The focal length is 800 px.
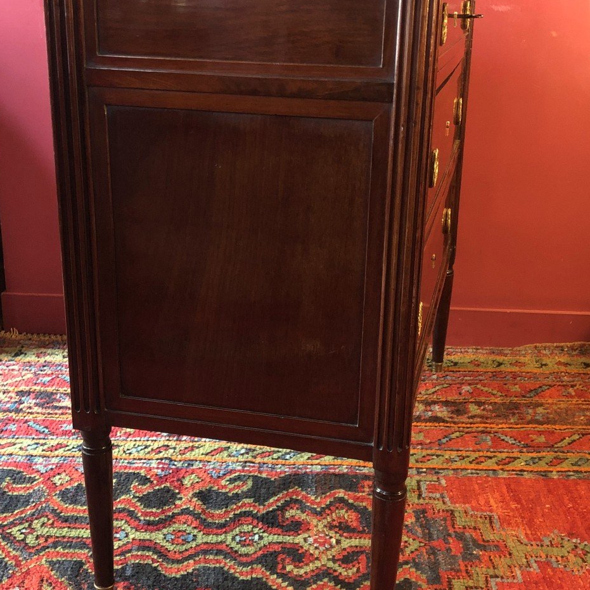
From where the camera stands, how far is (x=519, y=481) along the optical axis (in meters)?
2.01

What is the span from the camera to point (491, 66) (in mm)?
2500

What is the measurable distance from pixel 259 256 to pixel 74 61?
428 mm

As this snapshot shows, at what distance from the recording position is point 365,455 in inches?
54.6

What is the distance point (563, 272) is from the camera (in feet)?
8.93

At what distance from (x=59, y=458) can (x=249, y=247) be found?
1.06 metres

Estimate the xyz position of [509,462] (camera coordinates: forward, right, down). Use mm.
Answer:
(2094, 558, 438)

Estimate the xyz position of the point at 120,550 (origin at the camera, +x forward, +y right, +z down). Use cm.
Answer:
(174, -38, 56)

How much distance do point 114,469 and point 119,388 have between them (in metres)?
0.66

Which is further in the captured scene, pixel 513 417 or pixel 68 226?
pixel 513 417

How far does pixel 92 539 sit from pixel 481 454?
1.07m

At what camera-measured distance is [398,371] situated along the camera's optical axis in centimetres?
131

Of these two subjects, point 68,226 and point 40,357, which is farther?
point 40,357

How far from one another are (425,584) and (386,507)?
1.15 ft

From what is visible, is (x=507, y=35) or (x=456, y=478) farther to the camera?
(x=507, y=35)

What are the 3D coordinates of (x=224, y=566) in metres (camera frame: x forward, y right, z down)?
(1.68, -0.15, 0.57)

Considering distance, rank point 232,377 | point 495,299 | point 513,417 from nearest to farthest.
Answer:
point 232,377 < point 513,417 < point 495,299

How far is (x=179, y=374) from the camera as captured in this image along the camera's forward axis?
1.42 metres

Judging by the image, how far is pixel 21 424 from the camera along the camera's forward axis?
87.8 inches

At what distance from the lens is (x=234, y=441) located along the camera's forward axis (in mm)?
1442

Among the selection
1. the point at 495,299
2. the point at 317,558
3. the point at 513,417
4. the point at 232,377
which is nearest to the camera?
the point at 232,377

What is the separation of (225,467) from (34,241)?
1.19m

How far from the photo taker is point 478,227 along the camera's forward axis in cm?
268
